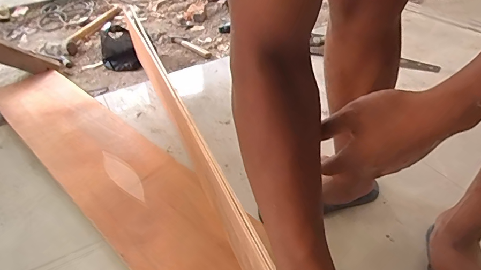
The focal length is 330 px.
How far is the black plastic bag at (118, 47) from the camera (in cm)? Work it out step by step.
Endpoints: (108, 23), (126, 71)
Real span ~ 19.2 cm
Apparent span = sqrt((126 - 108)**2 + (71 - 23)**2) = 51 px
Depth = focal length * real span / apparent span = 330 * 19.2 / 51 = 124.2 cm
